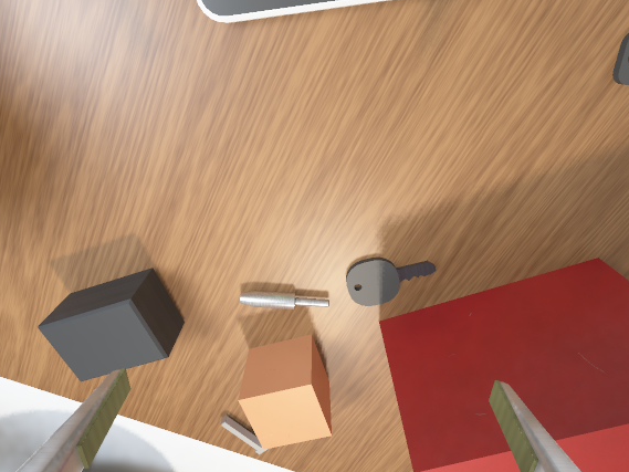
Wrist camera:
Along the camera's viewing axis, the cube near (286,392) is 196mm out.
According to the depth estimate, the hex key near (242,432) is 252mm from the camera.
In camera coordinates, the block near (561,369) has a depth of 159mm.
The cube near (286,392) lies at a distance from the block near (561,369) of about 118mm.
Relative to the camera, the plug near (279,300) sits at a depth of 208mm.
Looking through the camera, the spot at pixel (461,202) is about 194mm away.
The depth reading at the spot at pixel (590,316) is 176mm.
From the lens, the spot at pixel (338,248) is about 204mm away.
